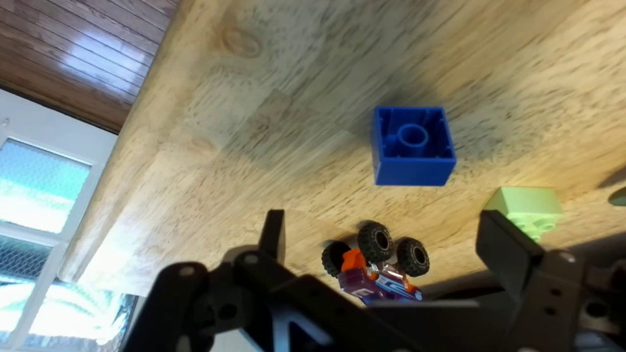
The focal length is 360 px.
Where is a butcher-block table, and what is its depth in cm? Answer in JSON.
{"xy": [220, 161], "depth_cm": 20.5}
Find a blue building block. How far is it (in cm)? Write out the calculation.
Location: (414, 146)
Edges: (372, 146), (453, 146)
Apparent size = 453 - 372 = 81 px
Actual size: about 3.3 cm
Depth = focal length * actual size / apparent size = 360 * 3.3 / 81 = 14.7 cm
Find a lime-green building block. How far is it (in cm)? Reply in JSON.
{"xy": [530, 201], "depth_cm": 21.3}
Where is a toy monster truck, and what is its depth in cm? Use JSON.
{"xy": [374, 281], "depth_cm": 24.9}
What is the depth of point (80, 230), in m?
0.294
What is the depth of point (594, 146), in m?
0.187
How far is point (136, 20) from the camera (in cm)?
117.5
